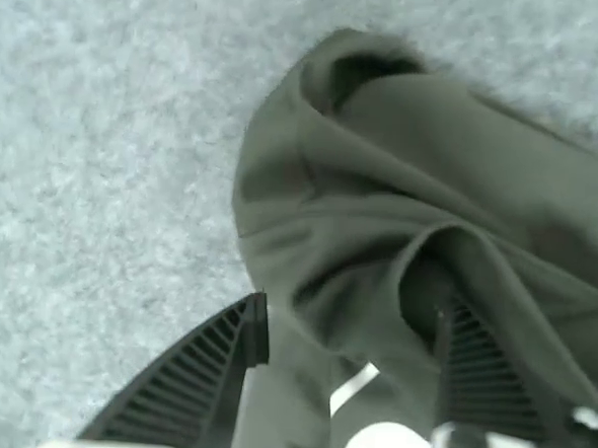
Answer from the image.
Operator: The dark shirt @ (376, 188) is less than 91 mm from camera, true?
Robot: No
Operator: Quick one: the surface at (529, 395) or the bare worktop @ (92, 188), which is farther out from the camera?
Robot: The bare worktop @ (92, 188) is the farther one.
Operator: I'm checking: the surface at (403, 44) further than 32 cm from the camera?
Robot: No
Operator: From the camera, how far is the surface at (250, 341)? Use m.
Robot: About 0.118 m.
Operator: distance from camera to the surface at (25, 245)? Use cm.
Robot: The camera is 20.6 cm from the surface at (25, 245).
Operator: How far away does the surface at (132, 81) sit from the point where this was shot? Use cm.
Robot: Roughly 20.1 cm from the viewpoint.
